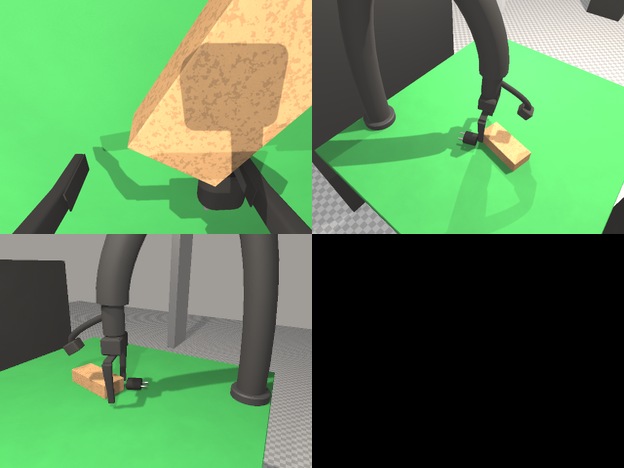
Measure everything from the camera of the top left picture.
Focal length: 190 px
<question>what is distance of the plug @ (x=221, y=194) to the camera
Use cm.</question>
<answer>13 centimeters.</answer>
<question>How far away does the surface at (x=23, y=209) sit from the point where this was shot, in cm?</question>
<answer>18 centimeters.</answer>
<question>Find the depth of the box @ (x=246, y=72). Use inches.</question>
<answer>3 inches.</answer>
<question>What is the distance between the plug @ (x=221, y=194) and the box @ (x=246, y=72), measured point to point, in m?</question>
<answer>0.09 meters.</answer>
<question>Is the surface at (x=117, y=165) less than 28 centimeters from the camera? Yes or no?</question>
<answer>Yes.</answer>
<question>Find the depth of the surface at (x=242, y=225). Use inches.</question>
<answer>8 inches.</answer>
